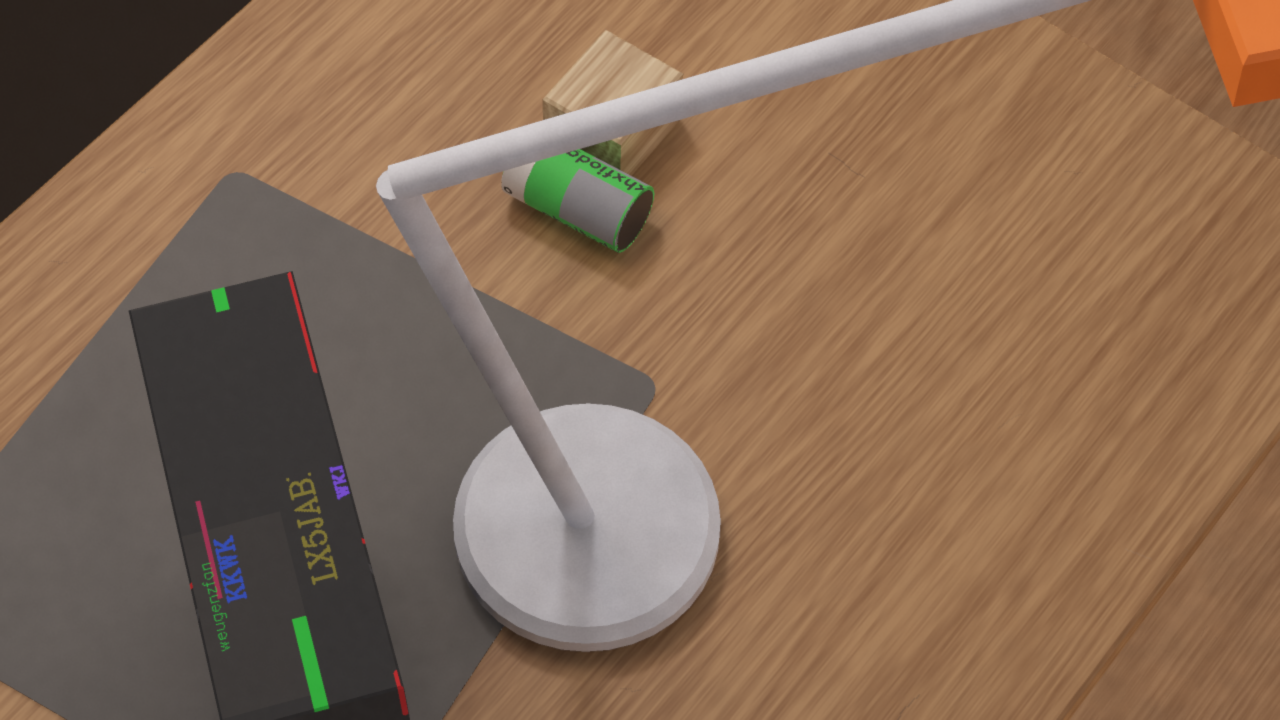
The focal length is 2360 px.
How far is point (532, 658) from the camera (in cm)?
96.1
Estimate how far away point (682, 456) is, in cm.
98.7
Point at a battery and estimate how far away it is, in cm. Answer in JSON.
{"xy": [584, 196], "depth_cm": 104.0}
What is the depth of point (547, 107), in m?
1.062
